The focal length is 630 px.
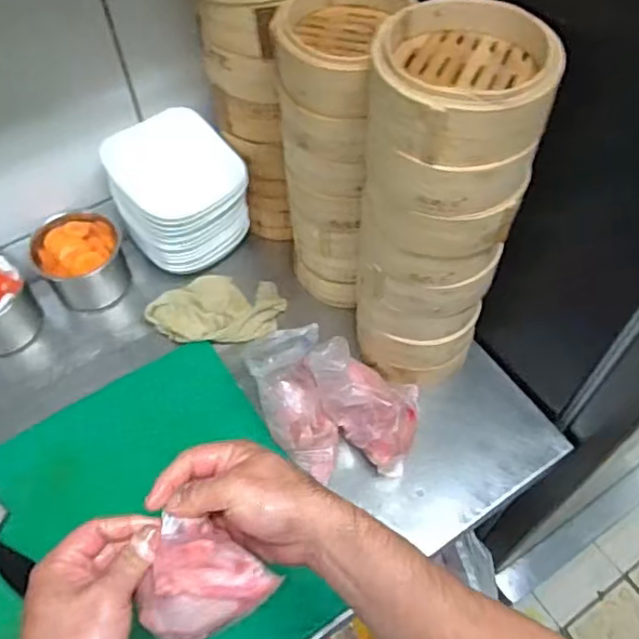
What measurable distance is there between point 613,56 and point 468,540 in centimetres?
76.5

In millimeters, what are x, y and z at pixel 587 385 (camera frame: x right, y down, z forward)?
(321, 79, 755)

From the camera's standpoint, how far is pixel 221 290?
35.11 inches

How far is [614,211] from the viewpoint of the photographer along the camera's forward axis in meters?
0.663

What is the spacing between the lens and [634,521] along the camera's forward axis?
1.677 m

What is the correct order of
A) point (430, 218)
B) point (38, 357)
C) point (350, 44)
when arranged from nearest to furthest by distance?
point (430, 218), point (350, 44), point (38, 357)

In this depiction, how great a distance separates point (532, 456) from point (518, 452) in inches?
0.70

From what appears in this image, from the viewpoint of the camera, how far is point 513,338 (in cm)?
85.0

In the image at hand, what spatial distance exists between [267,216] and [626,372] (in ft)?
1.824

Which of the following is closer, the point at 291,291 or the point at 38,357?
the point at 38,357

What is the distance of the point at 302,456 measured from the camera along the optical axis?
0.772 m

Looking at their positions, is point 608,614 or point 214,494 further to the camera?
point 608,614

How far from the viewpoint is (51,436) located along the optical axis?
2.606 feet

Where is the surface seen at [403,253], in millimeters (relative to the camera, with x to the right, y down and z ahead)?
(86, -67, 642)

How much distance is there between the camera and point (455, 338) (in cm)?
77.4

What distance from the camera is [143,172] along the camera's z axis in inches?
32.44

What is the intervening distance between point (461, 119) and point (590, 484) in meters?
1.398

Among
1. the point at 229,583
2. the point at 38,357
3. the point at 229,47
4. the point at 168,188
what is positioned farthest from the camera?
the point at 38,357

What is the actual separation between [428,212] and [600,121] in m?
0.249

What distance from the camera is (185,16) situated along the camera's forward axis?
83.9cm

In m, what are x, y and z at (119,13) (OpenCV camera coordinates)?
(-0.250, -0.382, 0.784)

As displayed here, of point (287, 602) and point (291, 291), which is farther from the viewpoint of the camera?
point (291, 291)

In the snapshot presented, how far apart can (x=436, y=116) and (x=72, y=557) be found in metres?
0.428
